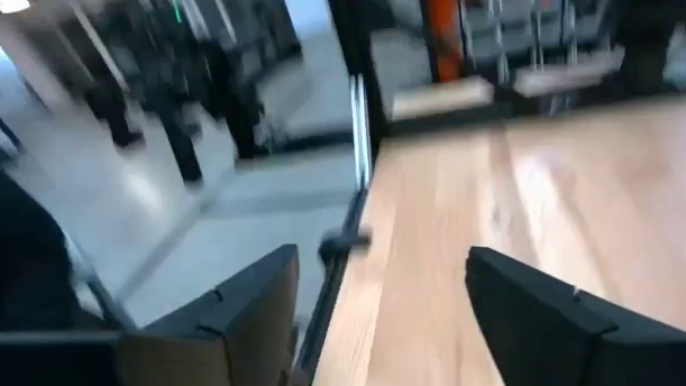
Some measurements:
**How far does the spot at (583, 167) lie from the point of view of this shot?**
Approximately 411 mm

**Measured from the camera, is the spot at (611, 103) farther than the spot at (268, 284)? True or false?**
True

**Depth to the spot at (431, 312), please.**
Approximately 316 mm

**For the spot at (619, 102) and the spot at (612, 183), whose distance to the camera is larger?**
The spot at (619, 102)

